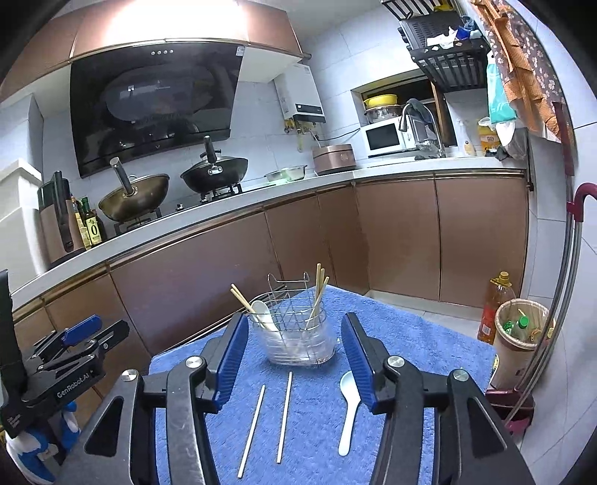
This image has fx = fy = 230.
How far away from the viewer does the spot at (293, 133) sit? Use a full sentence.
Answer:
The distance from the camera to the spot at (293, 133) is 1.56 metres.
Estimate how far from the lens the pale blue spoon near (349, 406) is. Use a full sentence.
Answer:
The pale blue spoon near (349, 406) has a depth from the camera of 0.29 metres.
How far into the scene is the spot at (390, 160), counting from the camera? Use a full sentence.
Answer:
From the look of it, the spot at (390, 160) is 1.43 metres from the camera.
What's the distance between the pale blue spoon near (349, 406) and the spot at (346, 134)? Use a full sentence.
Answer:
Between the pale blue spoon near (349, 406) and the spot at (346, 134), the distance is 1.81 metres.
